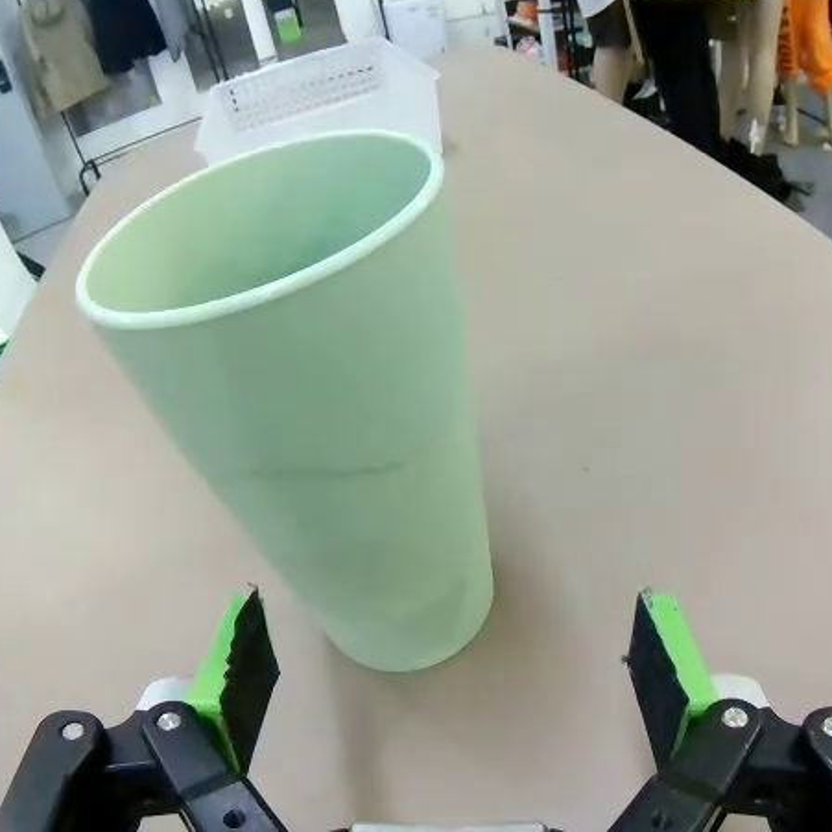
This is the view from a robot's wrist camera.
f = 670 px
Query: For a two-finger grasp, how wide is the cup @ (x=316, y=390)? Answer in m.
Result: 0.07 meters
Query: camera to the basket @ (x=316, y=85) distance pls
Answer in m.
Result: 0.72 meters
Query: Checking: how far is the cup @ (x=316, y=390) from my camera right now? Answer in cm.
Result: 12 centimeters
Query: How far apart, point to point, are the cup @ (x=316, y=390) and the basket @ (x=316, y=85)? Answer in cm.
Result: 72 centimeters
